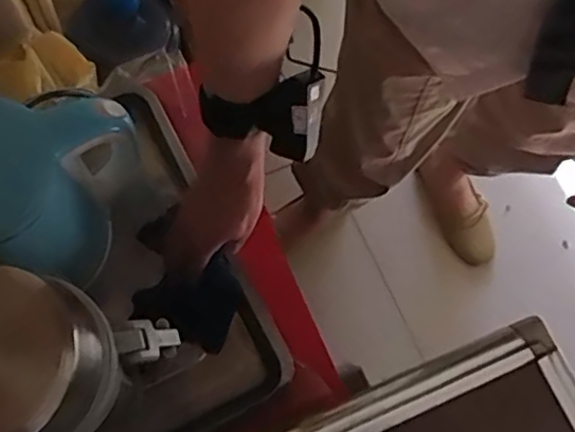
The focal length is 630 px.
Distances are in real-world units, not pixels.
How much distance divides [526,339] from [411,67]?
0.275m

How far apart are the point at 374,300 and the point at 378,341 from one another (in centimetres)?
8.9

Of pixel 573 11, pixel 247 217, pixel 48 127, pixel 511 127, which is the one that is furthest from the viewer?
pixel 511 127

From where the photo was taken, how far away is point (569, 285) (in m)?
1.416

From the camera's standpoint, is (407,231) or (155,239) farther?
(407,231)

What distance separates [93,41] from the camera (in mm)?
1091

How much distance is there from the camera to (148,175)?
722 millimetres

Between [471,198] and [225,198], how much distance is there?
0.883 m

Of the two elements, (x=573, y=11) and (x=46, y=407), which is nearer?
(x=46, y=407)

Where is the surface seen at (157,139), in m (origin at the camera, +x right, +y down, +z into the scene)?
(-0.153, -0.090, 0.726)

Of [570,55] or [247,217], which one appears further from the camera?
[247,217]

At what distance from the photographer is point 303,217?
1.330 m

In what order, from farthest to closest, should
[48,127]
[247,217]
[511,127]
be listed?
[511,127] > [247,217] > [48,127]

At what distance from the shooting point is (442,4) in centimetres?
49.6

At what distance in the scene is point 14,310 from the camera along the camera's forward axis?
1.127 ft

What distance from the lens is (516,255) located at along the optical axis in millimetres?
1419

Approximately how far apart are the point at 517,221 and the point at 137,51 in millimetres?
887

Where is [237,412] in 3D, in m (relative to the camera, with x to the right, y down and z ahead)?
(-0.053, 0.199, 0.663)

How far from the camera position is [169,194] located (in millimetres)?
723

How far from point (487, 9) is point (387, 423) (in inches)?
13.37

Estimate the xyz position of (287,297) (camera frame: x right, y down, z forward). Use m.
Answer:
(-0.002, 0.081, 0.656)

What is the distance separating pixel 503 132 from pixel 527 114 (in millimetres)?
61

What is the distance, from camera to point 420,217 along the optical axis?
4.804ft
